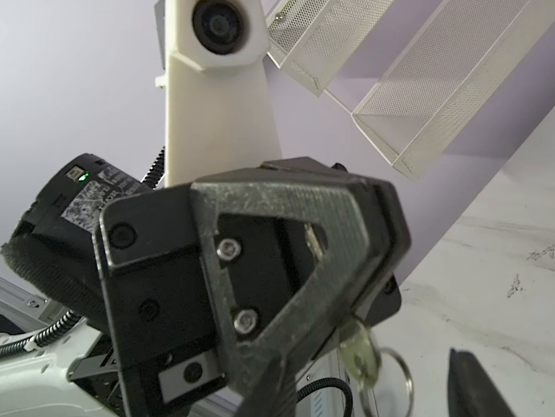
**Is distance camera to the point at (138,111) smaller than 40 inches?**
Yep

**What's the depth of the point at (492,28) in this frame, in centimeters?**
About 49.0 centimeters from the camera.

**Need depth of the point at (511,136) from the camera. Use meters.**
Somewhere near 0.581 meters.

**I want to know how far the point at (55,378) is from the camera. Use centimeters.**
Roughly 34.3 centimeters.

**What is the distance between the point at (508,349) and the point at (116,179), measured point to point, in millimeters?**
About 404 millimeters apart.

